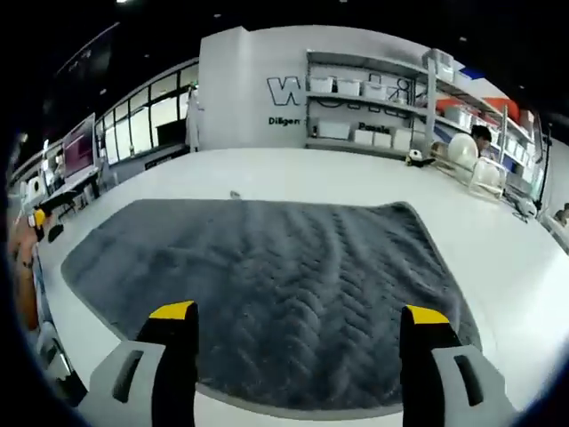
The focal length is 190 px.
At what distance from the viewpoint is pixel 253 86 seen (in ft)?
7.046

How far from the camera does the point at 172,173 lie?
0.640 meters

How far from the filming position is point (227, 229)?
0.284 m

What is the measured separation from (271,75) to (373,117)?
158.5 centimetres

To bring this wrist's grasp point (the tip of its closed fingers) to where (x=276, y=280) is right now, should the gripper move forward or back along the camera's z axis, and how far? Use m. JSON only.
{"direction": "forward", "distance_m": 0.069}

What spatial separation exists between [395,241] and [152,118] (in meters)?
4.938

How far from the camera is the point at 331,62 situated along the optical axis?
5.893 ft

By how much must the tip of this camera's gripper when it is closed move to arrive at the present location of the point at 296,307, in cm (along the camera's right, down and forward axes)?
(-1.0, 2.7, 3.9)

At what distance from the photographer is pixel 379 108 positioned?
211.0 centimetres

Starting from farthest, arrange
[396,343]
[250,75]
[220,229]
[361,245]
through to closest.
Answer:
[250,75] > [220,229] > [361,245] > [396,343]

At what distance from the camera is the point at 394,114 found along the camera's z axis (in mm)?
2098

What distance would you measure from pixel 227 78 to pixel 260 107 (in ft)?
2.349

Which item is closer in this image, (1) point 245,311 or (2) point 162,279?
(1) point 245,311

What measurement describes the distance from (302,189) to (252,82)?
8.613ft

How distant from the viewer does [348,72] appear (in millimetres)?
1921

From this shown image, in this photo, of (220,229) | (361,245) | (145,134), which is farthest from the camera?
(145,134)

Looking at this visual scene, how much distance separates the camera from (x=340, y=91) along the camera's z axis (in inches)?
70.62

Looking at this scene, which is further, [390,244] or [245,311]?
[390,244]

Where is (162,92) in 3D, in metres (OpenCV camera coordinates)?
(-2.901, -2.837, 2.572)

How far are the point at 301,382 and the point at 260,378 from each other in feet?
0.103

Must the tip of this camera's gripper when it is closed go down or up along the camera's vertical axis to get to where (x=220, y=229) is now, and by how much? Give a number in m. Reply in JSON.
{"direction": "up", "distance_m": 0.044}

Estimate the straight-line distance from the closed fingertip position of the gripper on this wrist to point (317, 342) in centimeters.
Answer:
4.7

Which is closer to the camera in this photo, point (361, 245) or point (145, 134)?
point (361, 245)

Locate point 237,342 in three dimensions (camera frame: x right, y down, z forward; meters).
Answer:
(-0.049, 0.103, 0.132)

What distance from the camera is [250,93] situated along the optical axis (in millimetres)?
2194

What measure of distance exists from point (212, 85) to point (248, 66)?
595 mm

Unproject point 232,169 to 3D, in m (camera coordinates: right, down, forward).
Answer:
(-0.222, -0.186, 0.625)
